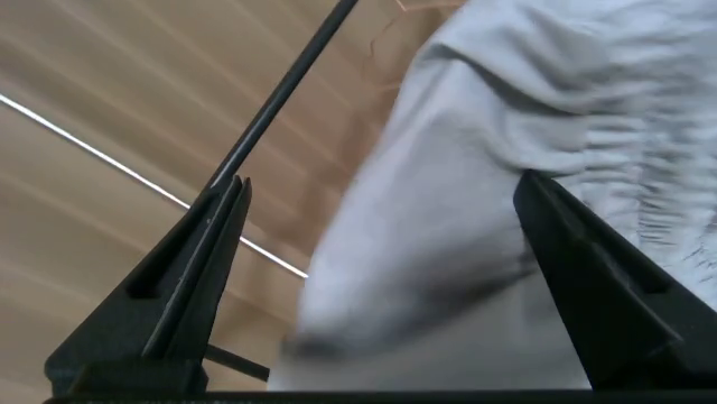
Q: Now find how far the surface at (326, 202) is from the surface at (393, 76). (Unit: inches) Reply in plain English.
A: My estimate is 14 inches.
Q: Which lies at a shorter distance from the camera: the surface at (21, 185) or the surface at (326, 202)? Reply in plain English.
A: The surface at (21, 185) is in front.
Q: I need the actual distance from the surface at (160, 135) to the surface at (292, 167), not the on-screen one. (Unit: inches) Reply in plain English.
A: Estimated: 10 inches.
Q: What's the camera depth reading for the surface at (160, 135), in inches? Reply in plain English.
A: Its depth is about 26 inches.
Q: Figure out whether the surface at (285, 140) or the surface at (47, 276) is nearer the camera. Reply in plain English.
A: Looks like the surface at (47, 276).
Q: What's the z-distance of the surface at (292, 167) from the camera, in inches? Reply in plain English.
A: Its depth is about 31 inches.
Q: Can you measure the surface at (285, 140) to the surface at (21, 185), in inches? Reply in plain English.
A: Approximately 17 inches.
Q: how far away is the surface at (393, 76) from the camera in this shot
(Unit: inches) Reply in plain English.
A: 35 inches from the camera.
